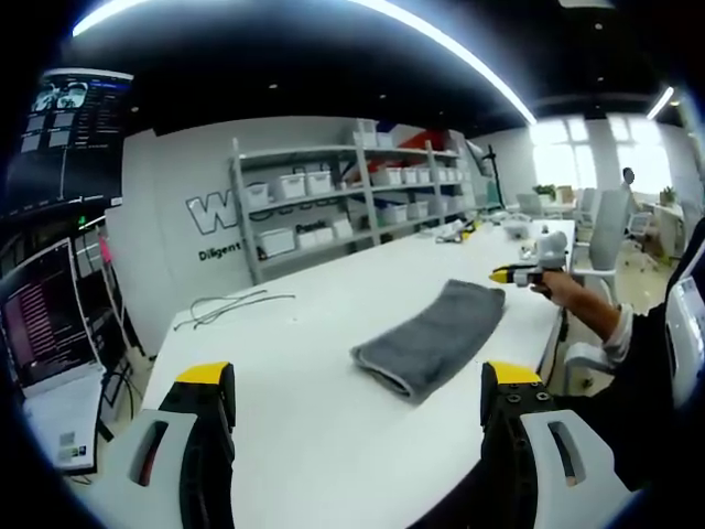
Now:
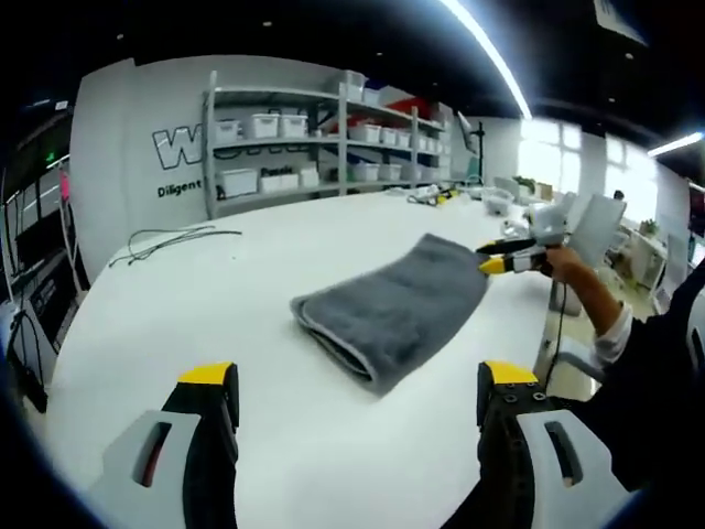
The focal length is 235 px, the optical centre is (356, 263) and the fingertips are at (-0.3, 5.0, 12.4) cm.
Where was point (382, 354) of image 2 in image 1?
[416, 377]
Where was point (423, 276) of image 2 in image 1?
[448, 315]
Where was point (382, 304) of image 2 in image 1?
[417, 342]
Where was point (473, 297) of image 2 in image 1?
[487, 325]
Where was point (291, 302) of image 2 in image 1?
[350, 351]
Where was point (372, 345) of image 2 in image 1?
[411, 372]
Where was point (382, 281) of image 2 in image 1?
[417, 326]
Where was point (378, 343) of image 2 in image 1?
[413, 370]
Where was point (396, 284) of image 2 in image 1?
[427, 326]
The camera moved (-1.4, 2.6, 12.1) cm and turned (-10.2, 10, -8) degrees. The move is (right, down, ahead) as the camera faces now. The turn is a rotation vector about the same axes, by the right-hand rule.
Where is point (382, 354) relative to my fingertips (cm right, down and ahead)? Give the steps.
Match in image 1: (416, 377)
Lens distortion: too large to triangulate
Depth ≈ 20.7 cm
Right of the camera ≈ 2.4 cm
Down from the camera ≈ 8.5 cm
Offset = (right, down, depth) - fingertips = (2.4, 8.5, 20.7) - (-0.3, 5.0, 12.4) = (2.7, 3.5, 8.3) cm
Would closing now pinch that exact spot? no
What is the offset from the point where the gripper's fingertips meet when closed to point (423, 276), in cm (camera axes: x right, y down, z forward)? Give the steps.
Match in image 1: (448, 315)
Lens distortion: too large to triangulate
Depth ≈ 36.5 cm
Right of the camera ≈ 10.7 cm
Down from the camera ≈ 2.0 cm
Offset = (right, down, depth) - fingertips = (10.7, 2.0, 36.5) - (-0.3, 5.0, 12.4) = (11.0, -3.0, 24.1) cm
Would closing now pinch that exact spot? no
